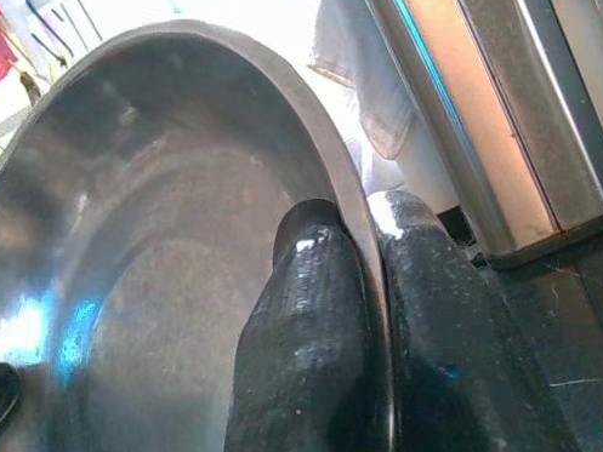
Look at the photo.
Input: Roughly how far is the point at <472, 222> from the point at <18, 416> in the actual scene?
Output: 30.9 cm
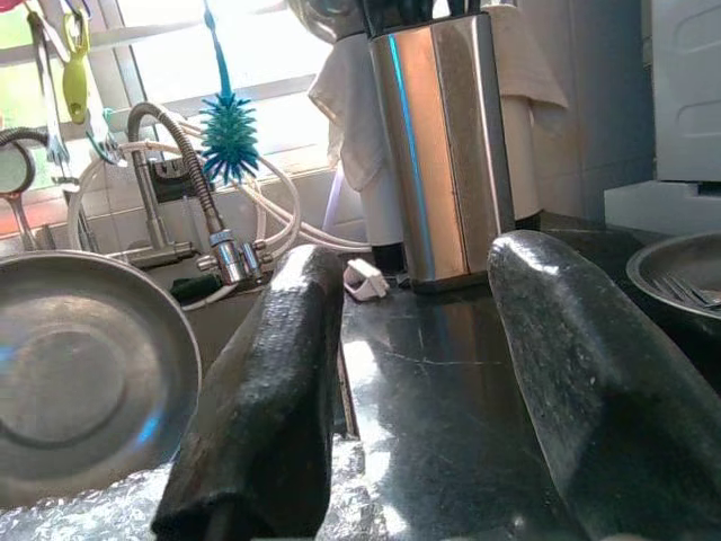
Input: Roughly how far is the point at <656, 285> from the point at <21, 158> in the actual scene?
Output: 73.3 cm
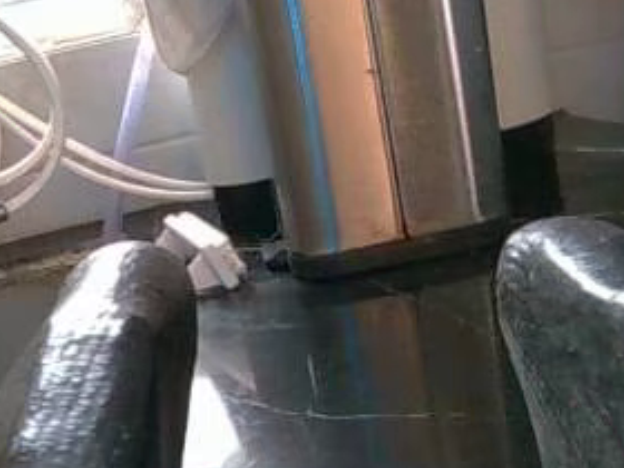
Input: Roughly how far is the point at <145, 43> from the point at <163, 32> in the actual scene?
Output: 11.6 cm
